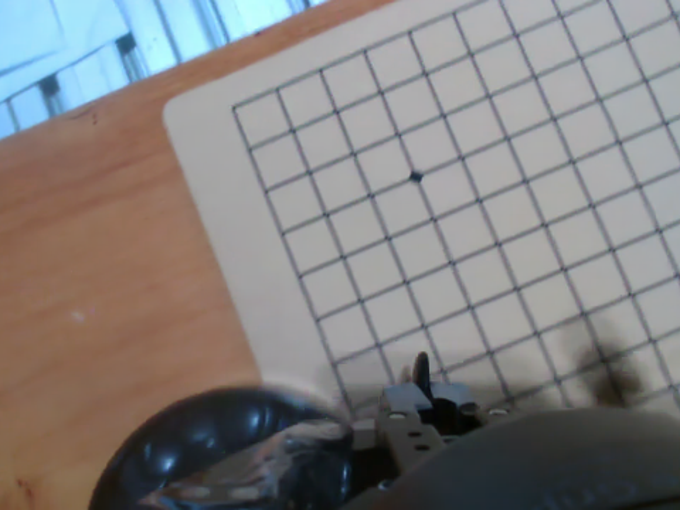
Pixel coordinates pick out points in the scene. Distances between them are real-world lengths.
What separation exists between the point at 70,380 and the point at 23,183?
10.2cm

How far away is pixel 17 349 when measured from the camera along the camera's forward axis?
1.025ft

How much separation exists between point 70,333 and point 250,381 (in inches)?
3.65

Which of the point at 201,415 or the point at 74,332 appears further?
the point at 74,332

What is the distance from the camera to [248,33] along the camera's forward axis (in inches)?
12.90

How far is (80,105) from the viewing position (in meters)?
0.32

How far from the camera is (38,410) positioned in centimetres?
31.0

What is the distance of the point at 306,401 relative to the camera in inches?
10.56

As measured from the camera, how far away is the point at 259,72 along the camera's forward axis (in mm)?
322

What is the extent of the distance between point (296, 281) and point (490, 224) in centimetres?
9.8

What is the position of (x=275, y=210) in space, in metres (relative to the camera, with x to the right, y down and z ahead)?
(-0.032, -0.022, 0.316)

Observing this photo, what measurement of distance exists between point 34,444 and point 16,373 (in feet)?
0.12

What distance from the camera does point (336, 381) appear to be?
1.010 ft

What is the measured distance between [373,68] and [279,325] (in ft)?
0.44

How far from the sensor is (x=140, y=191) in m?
0.32

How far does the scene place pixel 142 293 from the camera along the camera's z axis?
0.31 m

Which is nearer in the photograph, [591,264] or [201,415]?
[201,415]

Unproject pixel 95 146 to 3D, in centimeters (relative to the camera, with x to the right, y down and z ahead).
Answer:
(-12.4, -5.5, 32.1)

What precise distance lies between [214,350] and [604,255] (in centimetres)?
19.2

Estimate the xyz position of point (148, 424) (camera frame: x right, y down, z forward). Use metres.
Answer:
(-0.081, 0.071, 0.268)

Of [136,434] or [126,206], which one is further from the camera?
[126,206]
